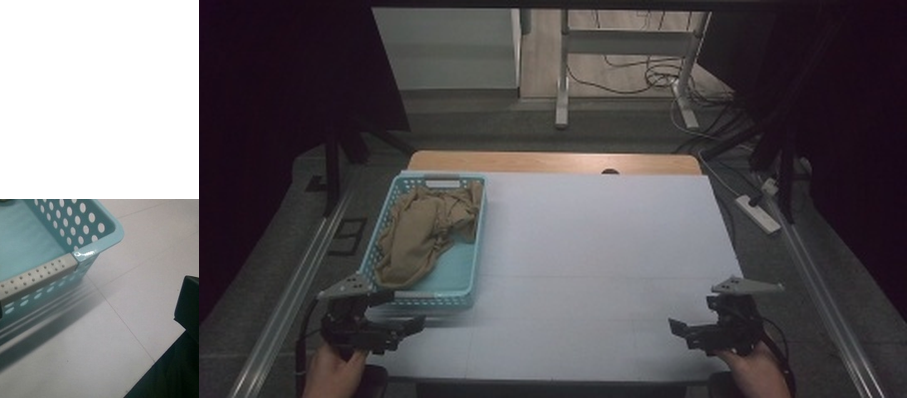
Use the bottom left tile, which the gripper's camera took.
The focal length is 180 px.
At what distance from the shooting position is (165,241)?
1.105 feet

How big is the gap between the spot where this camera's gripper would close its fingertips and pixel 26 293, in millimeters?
37

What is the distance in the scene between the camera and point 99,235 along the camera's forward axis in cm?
18.5

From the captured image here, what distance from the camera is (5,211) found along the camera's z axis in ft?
0.748

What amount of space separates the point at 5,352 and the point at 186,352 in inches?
8.31

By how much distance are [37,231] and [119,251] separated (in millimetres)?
123

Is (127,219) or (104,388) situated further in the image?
(127,219)

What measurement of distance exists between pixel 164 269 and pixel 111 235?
0.167 metres

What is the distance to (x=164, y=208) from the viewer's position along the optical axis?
39.7cm

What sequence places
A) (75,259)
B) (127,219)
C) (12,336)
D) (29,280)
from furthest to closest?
(127,219)
(12,336)
(75,259)
(29,280)

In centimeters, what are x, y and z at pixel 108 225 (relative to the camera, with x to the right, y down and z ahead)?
(0.8, -6.9, 17.3)

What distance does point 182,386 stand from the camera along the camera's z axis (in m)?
0.214

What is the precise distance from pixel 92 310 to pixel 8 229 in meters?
0.149

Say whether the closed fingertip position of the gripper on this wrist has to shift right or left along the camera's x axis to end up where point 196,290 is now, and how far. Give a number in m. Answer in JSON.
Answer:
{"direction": "right", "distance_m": 0.051}

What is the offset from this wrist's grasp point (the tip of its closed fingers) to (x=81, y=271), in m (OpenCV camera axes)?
(-0.010, -0.025, 0.092)

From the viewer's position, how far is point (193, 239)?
1.246 ft

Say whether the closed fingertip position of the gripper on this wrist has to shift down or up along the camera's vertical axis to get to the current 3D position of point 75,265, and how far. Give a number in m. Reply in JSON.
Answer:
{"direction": "up", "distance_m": 0.019}

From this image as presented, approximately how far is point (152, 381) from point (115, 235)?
0.509 ft

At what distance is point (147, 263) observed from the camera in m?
0.290

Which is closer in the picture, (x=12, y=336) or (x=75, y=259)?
(x=75, y=259)

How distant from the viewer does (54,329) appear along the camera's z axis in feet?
0.601

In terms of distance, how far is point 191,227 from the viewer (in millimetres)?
398

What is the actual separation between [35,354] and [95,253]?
108 millimetres

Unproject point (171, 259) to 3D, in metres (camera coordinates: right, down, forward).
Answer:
(0.118, -0.066, 0.319)

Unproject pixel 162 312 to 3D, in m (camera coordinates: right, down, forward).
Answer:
(0.083, 0.018, 0.254)

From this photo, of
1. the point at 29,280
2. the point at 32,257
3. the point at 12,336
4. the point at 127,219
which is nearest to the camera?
the point at 29,280

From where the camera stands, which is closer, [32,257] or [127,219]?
[32,257]
